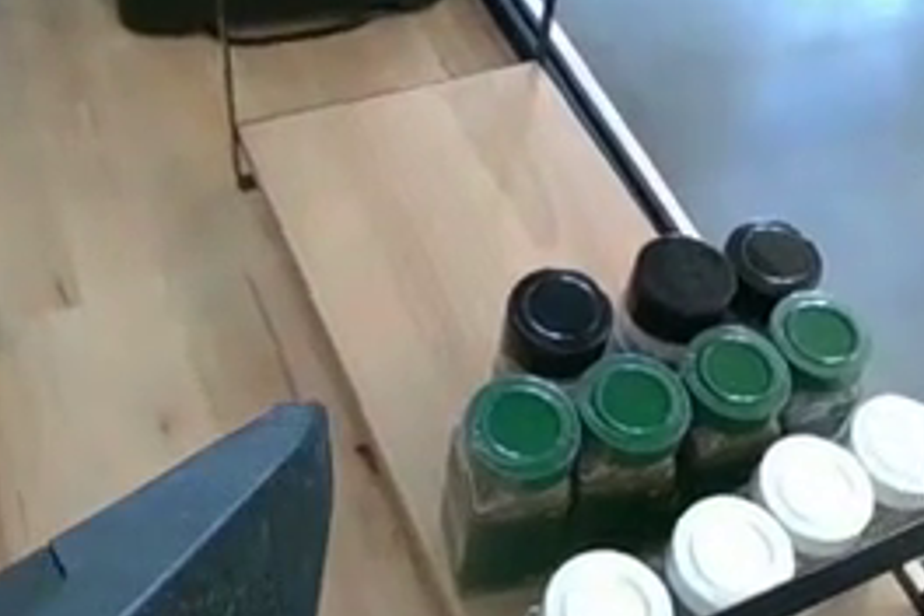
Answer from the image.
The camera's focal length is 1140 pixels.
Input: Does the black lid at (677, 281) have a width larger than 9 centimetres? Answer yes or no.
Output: No
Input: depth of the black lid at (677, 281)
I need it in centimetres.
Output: 47.5 centimetres
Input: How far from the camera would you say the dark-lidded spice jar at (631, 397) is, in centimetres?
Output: 43.9 centimetres
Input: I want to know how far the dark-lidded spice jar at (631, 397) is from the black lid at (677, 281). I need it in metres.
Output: 0.061 metres
